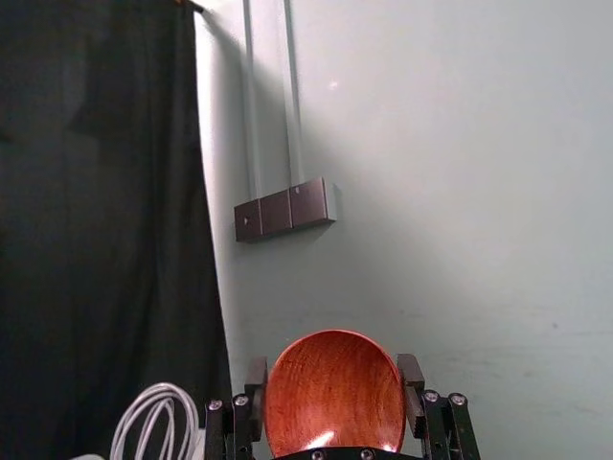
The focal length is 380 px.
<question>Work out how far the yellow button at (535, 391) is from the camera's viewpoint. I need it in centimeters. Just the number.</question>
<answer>Yellow button not visible.</answer>
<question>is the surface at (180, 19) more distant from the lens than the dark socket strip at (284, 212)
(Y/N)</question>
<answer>Y.</answer>
